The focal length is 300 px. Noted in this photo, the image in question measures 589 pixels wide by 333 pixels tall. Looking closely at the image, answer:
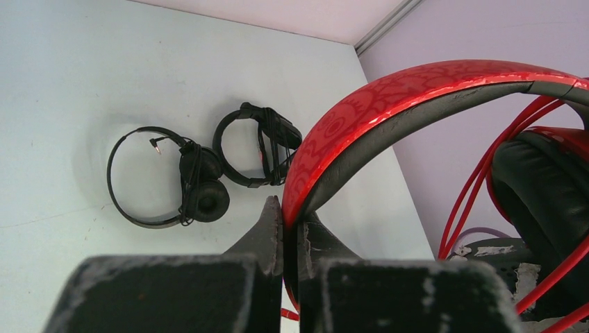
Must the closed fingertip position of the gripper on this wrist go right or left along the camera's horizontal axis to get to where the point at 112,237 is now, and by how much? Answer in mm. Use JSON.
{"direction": "left", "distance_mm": 262}

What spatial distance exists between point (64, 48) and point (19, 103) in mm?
117

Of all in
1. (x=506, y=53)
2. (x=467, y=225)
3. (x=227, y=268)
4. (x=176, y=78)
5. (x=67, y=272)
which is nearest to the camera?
(x=227, y=268)

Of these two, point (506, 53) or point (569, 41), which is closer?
point (569, 41)

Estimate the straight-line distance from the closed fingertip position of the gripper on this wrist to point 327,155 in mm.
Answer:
57

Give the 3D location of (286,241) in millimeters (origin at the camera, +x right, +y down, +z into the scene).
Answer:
(-3, 22, 90)

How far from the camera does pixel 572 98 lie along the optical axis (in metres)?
0.103

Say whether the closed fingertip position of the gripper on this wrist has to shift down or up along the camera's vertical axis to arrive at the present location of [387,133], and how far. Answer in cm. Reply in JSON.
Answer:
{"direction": "up", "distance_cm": 2.9}

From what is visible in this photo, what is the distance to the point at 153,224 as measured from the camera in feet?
1.461

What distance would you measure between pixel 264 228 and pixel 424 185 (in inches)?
33.56

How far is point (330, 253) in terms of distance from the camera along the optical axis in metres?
0.080

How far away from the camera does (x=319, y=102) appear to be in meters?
0.768

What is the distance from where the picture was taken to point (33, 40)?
454 millimetres

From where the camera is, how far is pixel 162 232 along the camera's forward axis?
0.464 m

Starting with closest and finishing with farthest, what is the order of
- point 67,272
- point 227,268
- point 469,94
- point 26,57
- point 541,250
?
point 227,268, point 469,94, point 541,250, point 67,272, point 26,57

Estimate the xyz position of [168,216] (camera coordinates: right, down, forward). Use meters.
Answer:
(-0.206, 0.079, 0.477)

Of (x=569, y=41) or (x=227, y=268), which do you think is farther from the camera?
(x=569, y=41)

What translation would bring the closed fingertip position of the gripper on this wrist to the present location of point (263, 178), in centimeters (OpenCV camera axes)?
(-5.9, 0.4, 40.8)

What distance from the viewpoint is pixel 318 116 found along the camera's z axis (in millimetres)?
750

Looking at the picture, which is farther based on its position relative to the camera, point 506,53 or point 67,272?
point 506,53

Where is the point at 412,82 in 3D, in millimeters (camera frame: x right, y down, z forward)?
(39, -29, 100)

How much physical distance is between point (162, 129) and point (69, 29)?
241mm

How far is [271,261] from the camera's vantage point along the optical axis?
2.93 inches

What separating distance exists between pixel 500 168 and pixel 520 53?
2.264 ft

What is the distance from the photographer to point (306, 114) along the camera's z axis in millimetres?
729

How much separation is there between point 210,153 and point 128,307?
0.474 m

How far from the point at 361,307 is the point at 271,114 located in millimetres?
578
